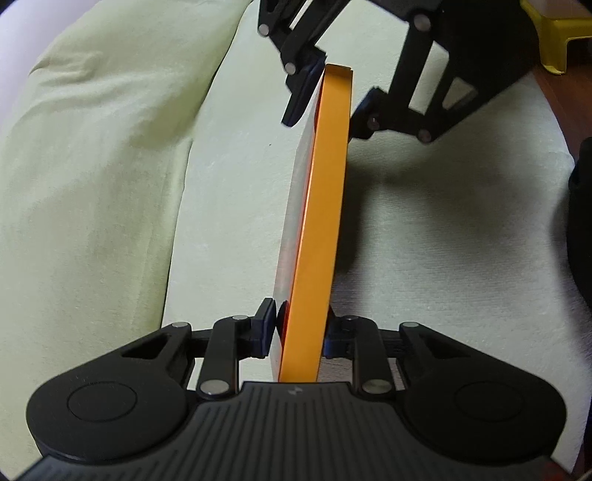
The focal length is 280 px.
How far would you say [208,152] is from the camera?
0.419 m

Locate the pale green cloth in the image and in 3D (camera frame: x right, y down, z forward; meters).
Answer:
(92, 185), at (-0.334, -0.090, 0.351)

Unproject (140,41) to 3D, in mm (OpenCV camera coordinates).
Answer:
(-365, -461, 436)

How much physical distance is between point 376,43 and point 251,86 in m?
0.232

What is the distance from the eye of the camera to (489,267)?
0.118m

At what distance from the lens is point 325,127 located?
10.7 centimetres

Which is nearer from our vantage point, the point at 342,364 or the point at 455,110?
the point at 455,110

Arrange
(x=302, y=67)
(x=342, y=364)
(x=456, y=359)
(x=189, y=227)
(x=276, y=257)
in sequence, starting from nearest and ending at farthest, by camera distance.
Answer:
1. (x=456, y=359)
2. (x=302, y=67)
3. (x=342, y=364)
4. (x=276, y=257)
5. (x=189, y=227)

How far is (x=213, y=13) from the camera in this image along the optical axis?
554mm

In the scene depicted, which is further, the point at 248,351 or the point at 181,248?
the point at 181,248

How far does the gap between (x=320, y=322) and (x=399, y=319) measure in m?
0.073

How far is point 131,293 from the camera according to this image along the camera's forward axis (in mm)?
369

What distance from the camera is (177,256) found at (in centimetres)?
40.5

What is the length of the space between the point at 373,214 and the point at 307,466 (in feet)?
0.516

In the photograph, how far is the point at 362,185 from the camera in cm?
18.6

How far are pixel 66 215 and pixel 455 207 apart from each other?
483mm

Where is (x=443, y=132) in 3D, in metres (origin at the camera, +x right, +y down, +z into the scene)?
(0.063, -0.047, 0.102)

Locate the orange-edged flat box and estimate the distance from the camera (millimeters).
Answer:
[325,207], 102 millimeters

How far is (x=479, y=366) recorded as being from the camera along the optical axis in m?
0.059
